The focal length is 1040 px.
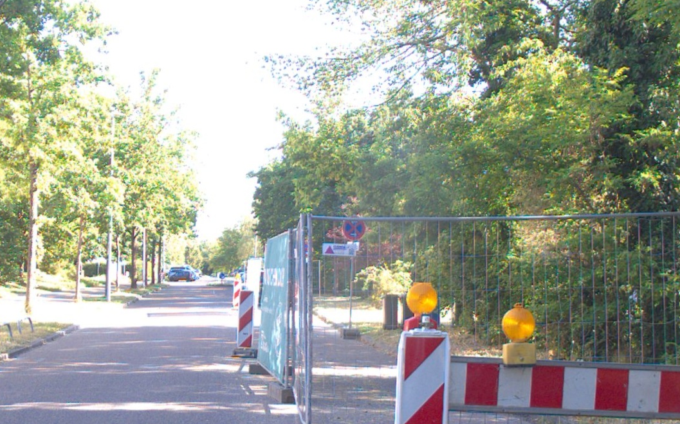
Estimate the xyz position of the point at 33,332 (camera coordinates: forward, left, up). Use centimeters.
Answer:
(2462, 743, -278)

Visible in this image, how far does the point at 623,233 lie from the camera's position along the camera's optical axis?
14348 millimetres

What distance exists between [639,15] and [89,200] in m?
36.8

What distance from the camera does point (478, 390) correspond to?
618 centimetres

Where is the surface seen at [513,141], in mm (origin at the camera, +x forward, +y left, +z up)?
(16088, -2598, 1013)

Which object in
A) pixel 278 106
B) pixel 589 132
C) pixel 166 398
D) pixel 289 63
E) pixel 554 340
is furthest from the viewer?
pixel 278 106

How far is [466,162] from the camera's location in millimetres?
17661

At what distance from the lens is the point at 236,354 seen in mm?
18817

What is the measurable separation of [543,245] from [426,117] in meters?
4.71

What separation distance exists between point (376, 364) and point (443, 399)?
39.4 feet

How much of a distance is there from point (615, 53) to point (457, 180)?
2773 mm

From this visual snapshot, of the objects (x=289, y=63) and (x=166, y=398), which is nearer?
(x=166, y=398)

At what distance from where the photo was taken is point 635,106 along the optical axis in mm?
14945

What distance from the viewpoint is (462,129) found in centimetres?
1779

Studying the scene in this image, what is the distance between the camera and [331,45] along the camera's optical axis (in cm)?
2393

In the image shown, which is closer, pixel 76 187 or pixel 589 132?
pixel 589 132

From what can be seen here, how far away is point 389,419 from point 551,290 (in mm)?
4923

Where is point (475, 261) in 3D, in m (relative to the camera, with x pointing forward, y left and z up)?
(21.16, -2.69, -0.94)

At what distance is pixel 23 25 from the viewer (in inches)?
752

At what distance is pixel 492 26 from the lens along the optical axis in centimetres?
1830

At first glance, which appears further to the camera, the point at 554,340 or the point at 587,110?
the point at 554,340

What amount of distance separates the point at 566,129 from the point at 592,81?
191 cm

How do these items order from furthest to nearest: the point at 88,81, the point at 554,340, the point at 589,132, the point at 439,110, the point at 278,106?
the point at 88,81 → the point at 278,106 → the point at 439,110 → the point at 554,340 → the point at 589,132
